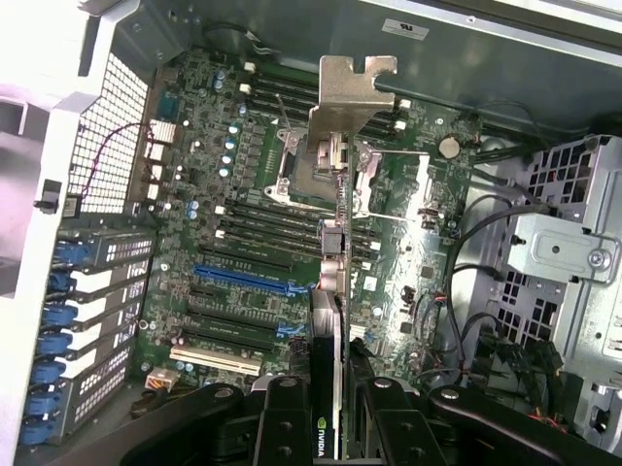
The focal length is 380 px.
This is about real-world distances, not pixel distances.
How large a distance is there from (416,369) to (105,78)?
1.189 ft

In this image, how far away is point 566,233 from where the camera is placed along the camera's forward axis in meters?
0.296

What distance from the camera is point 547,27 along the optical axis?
8.71 inches

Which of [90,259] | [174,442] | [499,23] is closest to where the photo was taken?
[174,442]

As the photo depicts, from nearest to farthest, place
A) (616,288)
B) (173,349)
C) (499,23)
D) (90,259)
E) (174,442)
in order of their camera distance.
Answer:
(174,442), (499,23), (90,259), (616,288), (173,349)

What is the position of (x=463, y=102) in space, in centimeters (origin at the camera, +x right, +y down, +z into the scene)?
(14.4, -12.8, 35.9)

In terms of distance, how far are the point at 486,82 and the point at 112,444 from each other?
33.3 centimetres

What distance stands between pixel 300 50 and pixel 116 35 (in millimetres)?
153

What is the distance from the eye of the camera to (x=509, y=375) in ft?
1.010

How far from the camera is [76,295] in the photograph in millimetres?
259

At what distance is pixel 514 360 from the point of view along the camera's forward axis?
29.2cm

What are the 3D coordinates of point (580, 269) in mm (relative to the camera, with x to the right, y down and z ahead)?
(212, 25, 297)

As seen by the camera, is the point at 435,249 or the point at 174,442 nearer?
the point at 174,442

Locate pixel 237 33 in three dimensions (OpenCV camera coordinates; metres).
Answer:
(-0.060, -0.170, 0.316)

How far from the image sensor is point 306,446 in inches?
3.03

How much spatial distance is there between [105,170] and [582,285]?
14.87 inches

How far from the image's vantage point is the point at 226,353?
370mm

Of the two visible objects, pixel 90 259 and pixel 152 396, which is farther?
pixel 152 396

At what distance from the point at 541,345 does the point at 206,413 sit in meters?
0.296

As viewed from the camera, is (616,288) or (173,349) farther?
(173,349)

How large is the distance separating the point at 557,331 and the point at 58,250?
368mm

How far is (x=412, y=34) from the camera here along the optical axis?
0.258 meters

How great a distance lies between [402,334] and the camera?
0.377m
